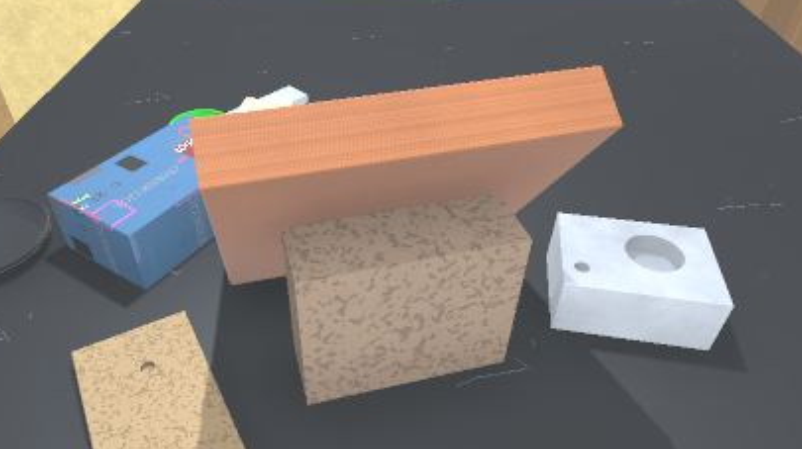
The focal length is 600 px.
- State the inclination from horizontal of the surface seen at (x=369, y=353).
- 90°.
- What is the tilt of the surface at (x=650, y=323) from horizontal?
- 90°.
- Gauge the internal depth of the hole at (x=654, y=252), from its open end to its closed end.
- 1.3 centimeters.
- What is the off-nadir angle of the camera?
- 51°.
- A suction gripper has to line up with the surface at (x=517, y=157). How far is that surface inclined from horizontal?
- 56°.
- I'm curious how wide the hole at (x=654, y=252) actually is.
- 3.3 centimeters.
